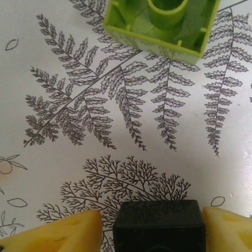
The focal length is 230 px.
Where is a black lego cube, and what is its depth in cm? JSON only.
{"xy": [157, 241], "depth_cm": 7.9}
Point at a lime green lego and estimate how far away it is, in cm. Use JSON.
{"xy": [163, 20], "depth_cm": 7.5}
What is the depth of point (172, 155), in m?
0.10
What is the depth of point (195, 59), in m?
0.07
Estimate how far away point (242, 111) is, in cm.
9.2
